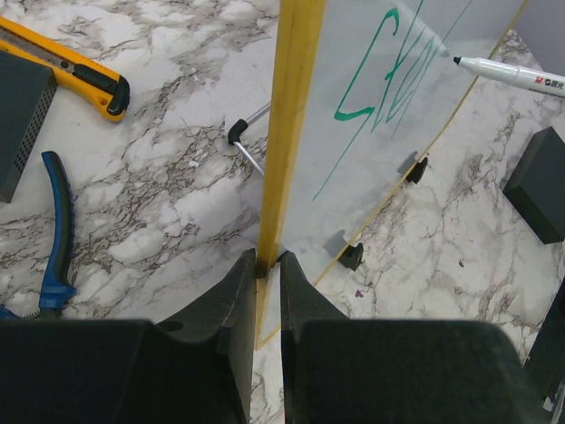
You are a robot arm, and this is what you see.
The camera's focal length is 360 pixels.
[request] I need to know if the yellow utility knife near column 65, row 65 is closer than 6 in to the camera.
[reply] No.
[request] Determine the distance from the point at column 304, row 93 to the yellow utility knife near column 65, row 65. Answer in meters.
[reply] About 0.277 m, straight-line.
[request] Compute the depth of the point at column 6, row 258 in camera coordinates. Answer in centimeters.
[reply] Looks like 23.7 cm.
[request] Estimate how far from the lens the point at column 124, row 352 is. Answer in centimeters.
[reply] 3.3 cm from the camera.
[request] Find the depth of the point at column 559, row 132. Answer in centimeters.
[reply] 59.0 cm or so.
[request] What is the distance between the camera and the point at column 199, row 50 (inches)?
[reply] It's 13.5 in away.
